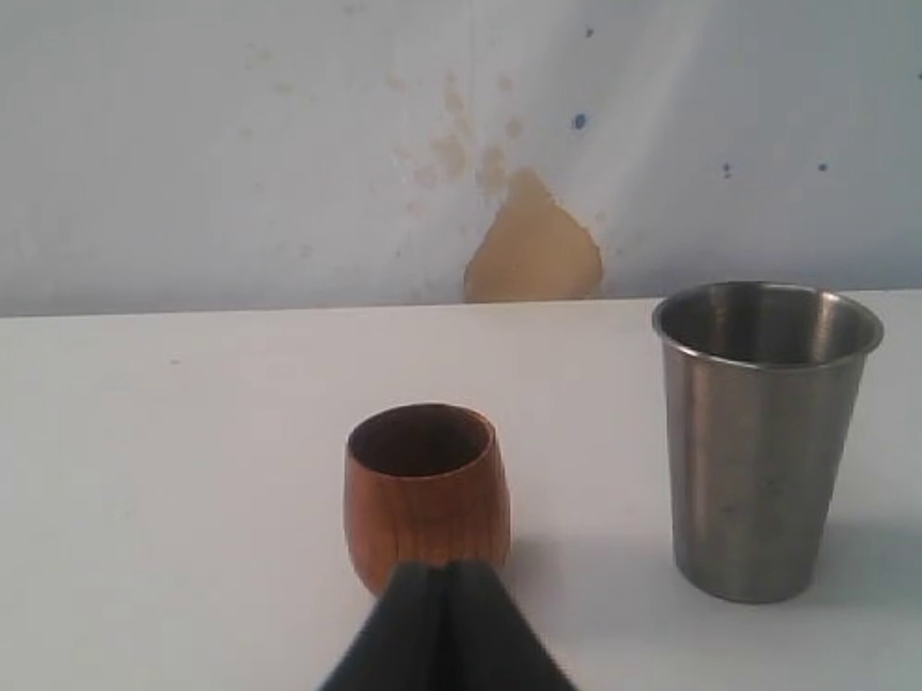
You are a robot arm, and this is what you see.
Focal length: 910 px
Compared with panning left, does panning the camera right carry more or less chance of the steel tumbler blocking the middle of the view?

more

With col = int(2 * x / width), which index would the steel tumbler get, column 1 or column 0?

column 1

